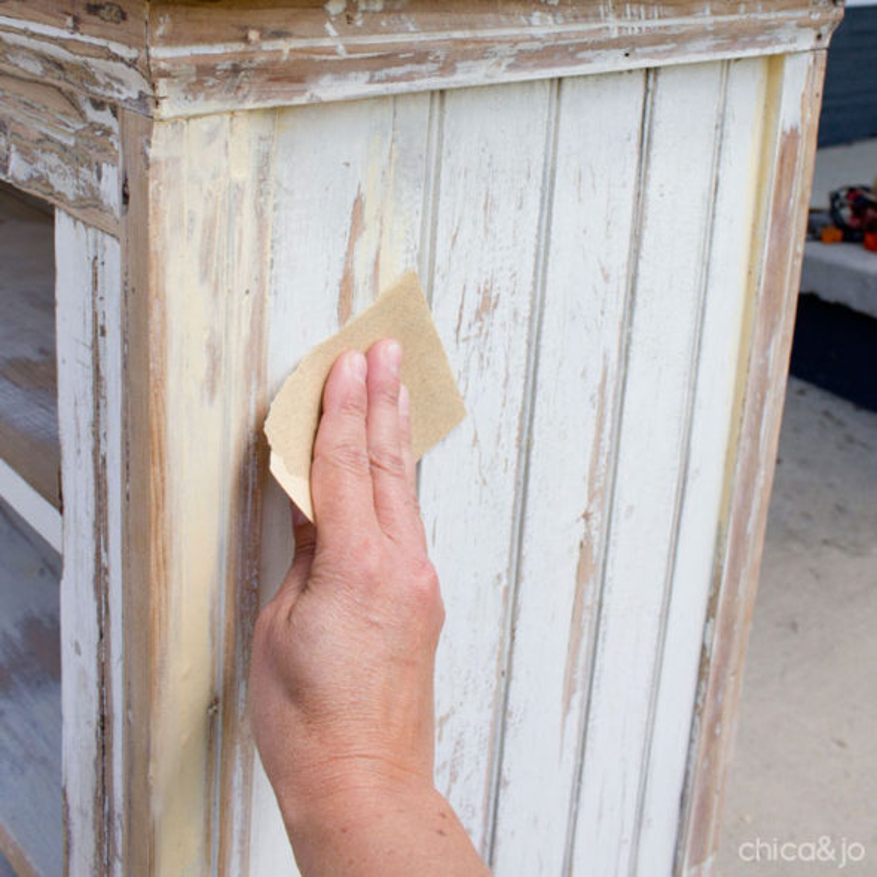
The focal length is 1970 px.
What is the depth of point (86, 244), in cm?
68.1
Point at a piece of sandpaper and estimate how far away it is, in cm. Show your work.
Location: (360, 336)
Opposite edges: (271, 461), (434, 330)
Apparent size = sqrt((434 - 271)**2 + (461 - 330)**2) = 209 px
Actual size ~ 7.8 cm
Distance = focal length * actual size / apparent size = 1970 * 7.8 / 209 = 73.5 cm
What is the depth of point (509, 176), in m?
0.756
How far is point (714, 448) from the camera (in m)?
0.912
